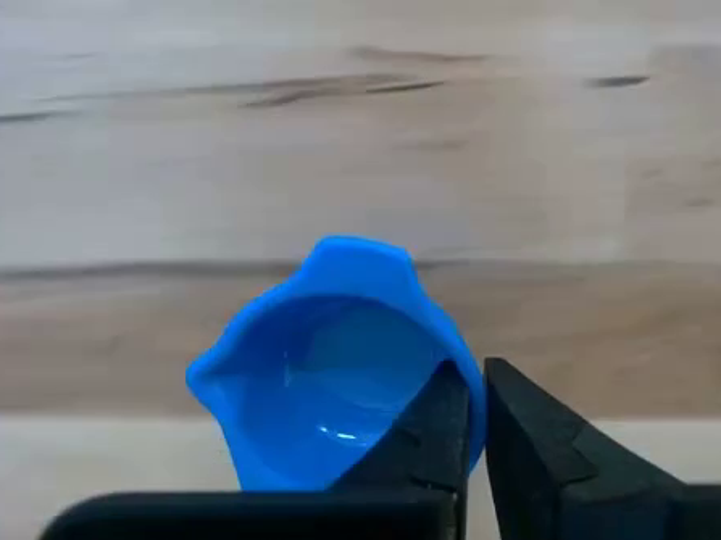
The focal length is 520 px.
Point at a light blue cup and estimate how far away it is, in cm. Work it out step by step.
Position in the image: (326, 355)
Endpoints: (227, 442), (453, 324)
Size in pixels = √((453 - 227)² + (442 - 324)²) = 255 px
True size ≈ 5.3 cm
Depth = focal length × true size / size in pixels = 520 × 5.3 / 255 = 10.8 cm
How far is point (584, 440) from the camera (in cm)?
7.0
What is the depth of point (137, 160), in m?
0.11
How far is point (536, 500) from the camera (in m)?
0.07
